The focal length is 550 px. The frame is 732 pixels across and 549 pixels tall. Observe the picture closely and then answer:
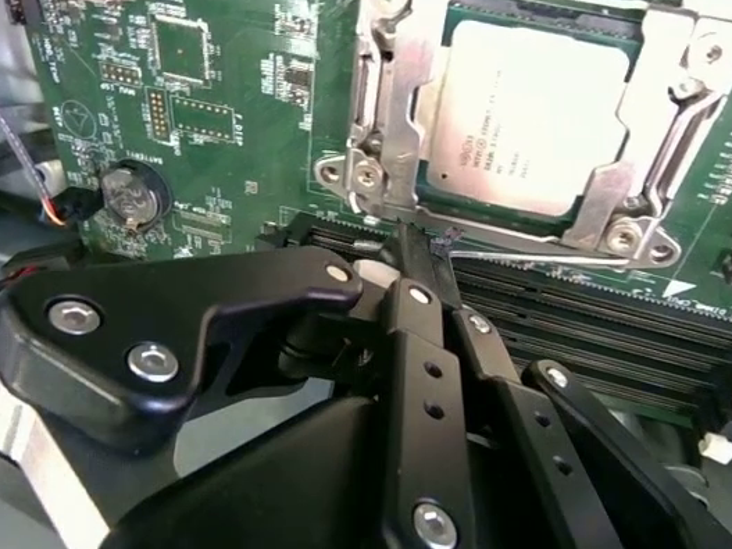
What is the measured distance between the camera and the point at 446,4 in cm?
12.1

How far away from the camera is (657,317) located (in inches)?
6.16

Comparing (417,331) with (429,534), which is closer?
(429,534)

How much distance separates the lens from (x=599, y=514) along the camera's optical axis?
75 millimetres

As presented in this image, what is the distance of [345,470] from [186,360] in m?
0.026

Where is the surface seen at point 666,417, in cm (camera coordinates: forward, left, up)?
(17.7, -9.9, -4.7)

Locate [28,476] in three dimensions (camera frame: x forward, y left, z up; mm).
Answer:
(72, 44, -27)

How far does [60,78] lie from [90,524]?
0.152 meters

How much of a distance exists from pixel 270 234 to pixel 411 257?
50 mm

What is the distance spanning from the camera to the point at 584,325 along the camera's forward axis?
0.542 ft

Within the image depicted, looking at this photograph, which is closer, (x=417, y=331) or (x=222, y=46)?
(x=417, y=331)

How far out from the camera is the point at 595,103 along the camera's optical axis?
124 millimetres

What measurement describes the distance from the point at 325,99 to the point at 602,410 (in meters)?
0.103

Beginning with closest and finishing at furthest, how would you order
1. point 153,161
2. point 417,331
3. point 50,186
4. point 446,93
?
point 417,331, point 446,93, point 153,161, point 50,186

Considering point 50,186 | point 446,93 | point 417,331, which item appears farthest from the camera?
point 50,186

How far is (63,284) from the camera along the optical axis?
0.076 m

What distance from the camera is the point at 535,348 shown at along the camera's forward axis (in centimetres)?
17.5

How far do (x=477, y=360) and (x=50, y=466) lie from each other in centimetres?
7.4

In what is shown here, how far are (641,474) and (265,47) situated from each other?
0.428 feet

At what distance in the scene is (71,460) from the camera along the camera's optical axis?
6.5cm

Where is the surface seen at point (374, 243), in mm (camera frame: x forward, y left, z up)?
(169, -3, 9)

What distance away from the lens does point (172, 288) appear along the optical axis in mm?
87
